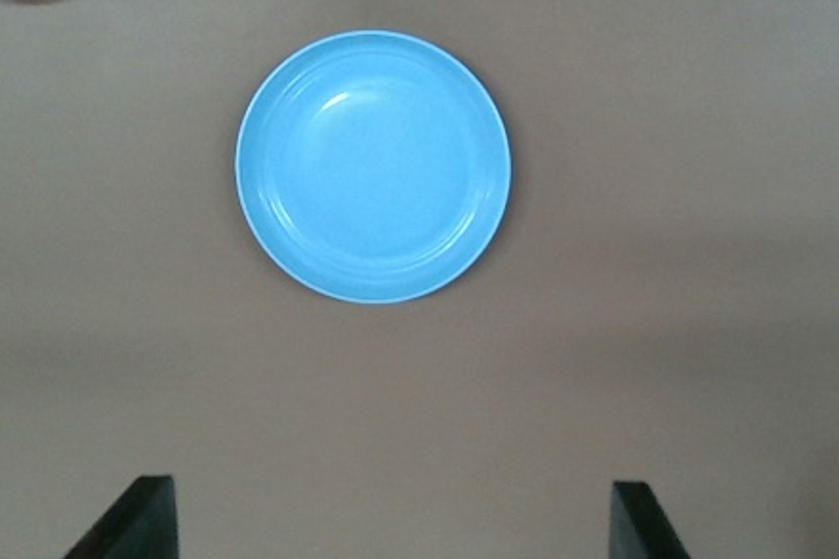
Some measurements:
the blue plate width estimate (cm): 19.9
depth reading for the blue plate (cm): 55.3
